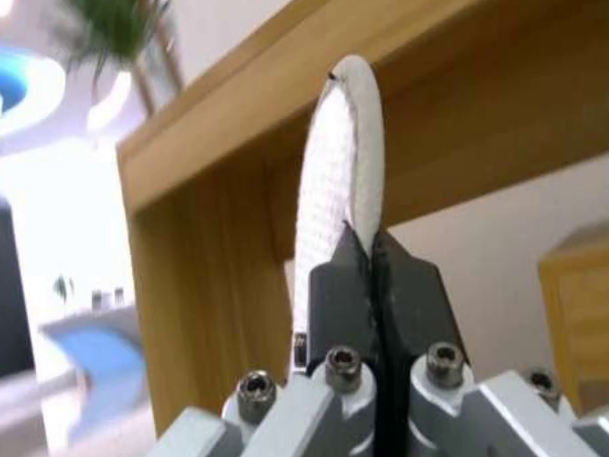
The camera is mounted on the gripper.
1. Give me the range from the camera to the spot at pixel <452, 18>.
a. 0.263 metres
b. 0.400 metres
b.
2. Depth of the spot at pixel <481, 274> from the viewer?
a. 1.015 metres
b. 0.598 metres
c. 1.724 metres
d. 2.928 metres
a.
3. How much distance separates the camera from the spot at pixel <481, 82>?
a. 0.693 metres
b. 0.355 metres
a.
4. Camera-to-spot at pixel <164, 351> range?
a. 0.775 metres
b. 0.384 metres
a.
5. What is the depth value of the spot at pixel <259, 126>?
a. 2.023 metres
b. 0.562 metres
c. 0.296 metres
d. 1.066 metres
b.
